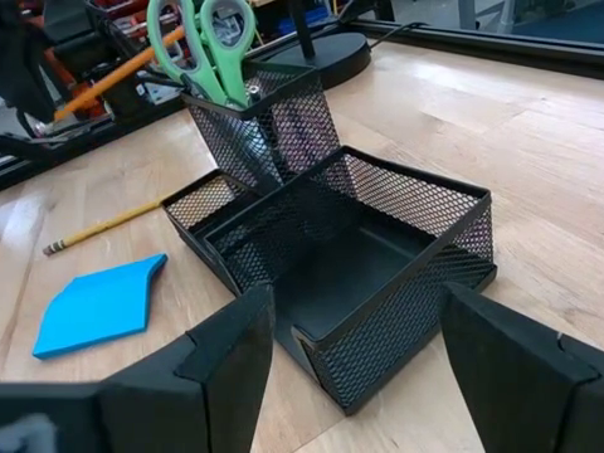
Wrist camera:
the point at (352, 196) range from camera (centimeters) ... 26
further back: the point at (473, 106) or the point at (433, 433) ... point at (473, 106)
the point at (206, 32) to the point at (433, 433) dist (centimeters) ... 28
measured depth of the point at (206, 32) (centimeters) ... 29
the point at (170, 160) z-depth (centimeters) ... 47
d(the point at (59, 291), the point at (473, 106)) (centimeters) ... 38
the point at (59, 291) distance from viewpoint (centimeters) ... 33
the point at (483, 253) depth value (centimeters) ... 19
